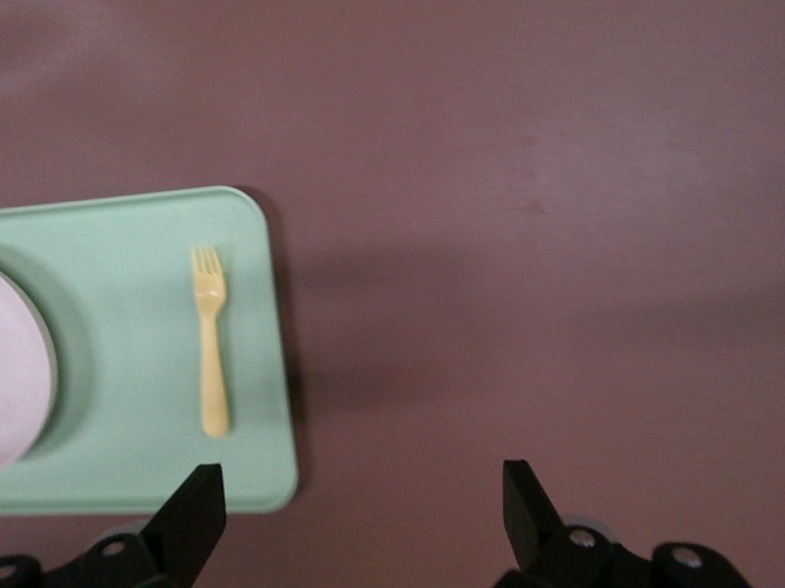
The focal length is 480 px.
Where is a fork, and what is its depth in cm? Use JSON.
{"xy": [209, 272], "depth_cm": 37.7}
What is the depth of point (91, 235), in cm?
38.5
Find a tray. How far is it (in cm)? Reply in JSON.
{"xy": [102, 266], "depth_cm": 38.9}
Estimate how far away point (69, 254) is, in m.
0.390
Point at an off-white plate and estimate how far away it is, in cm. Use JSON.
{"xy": [28, 366], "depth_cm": 40.4}
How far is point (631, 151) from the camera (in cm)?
32.9
